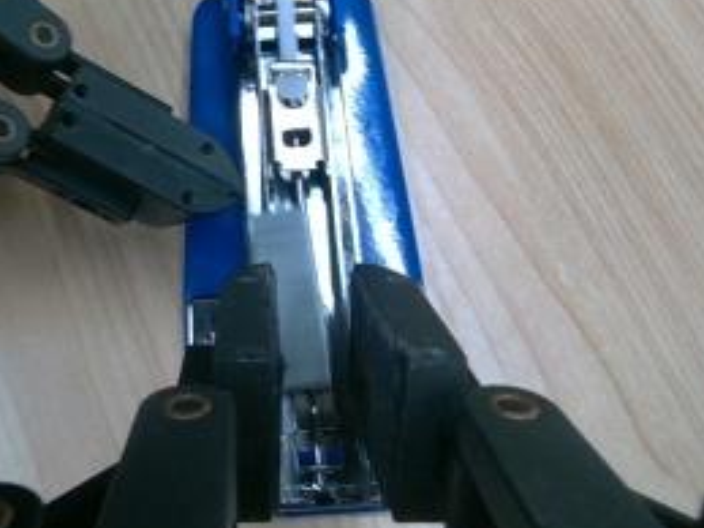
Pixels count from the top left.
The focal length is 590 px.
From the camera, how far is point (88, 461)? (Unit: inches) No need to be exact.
5 in
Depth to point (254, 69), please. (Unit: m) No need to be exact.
0.13 m
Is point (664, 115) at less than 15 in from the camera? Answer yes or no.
yes
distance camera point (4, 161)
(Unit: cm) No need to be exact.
10 cm
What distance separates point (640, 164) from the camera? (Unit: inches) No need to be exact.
7 in
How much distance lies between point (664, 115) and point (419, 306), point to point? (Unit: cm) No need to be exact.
12 cm
